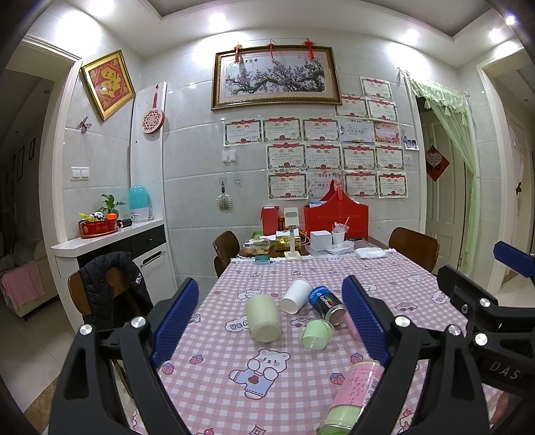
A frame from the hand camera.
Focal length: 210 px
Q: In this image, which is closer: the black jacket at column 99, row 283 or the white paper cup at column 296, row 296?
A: I'd say the white paper cup.
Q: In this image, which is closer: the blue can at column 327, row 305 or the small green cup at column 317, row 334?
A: I'd say the small green cup.
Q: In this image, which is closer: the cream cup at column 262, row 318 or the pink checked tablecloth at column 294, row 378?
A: I'd say the pink checked tablecloth.
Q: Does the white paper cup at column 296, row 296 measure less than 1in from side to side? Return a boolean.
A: false
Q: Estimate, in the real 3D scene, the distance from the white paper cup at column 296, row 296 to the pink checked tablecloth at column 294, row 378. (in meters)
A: Close to 0.239m.
